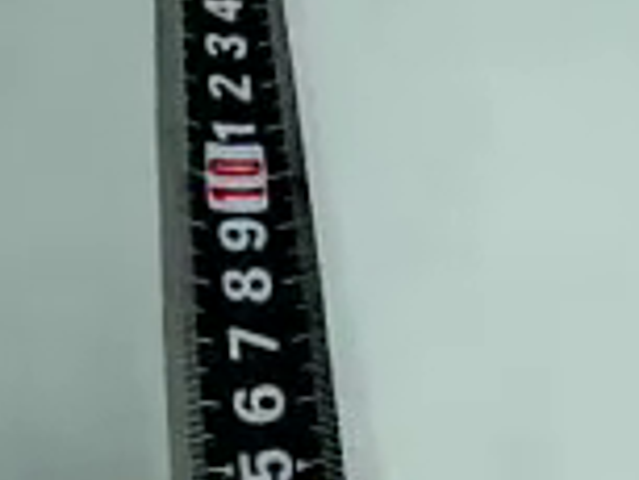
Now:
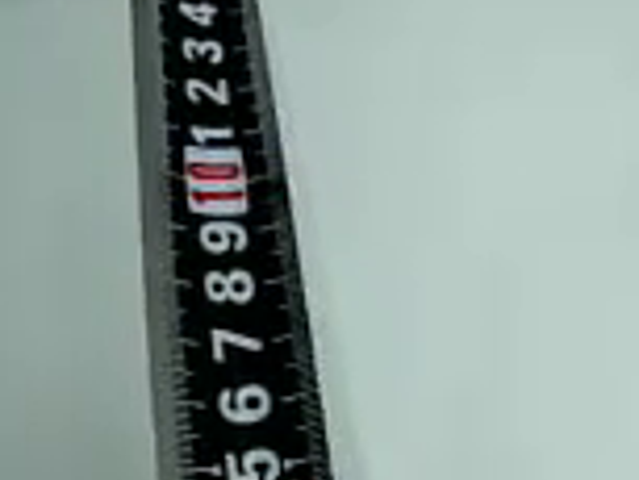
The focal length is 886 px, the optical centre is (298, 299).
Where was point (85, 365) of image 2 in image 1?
[97, 203]
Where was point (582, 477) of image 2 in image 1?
[562, 312]
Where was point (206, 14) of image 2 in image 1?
out of view
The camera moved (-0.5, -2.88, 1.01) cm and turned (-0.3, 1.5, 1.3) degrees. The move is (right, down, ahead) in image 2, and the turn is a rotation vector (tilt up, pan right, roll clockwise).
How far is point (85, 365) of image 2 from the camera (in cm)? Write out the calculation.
In image 1: (97, 203)
Lens distortion: small
With the camera's turn undone = (97, 203) rotated by (0.3, -1.5, -1.3) degrees = (70, 203)
Disparity in y = 203 - 365 = -162 px
Pixels from centre = 203 - 299 = -96 px
Depth = (focal length * move down - pixels from centre * move ahead) / disparity = (886 * (-2.88) - (-96) * 1.01) / (-162) = (-2551.68 - (-96.96)) / (-162) = -2454.72 / (-162) = 15.2 cm
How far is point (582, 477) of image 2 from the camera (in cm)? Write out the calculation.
In image 1: (562, 312)
Lens distortion: too large to triangulate
Depth ~ 13.8 cm
